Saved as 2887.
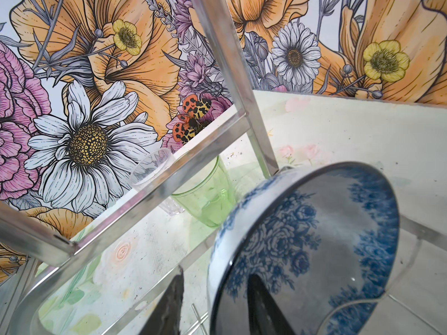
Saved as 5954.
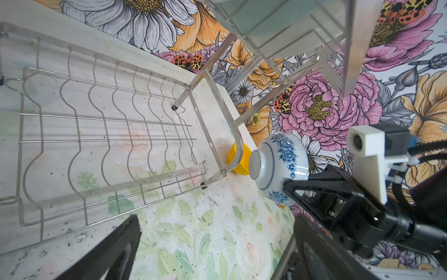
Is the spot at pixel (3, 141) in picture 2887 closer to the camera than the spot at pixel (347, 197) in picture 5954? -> No.
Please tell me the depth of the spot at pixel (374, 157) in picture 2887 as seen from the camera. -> About 24.5 cm.
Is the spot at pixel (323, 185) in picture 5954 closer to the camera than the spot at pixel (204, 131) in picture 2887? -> Yes.
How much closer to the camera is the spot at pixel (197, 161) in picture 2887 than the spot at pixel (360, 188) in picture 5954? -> 6.8 cm.
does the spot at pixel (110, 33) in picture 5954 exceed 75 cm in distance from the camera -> No.
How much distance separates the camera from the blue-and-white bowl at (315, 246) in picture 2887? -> About 14.1 cm.
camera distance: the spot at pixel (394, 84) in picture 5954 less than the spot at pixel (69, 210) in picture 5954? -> No.
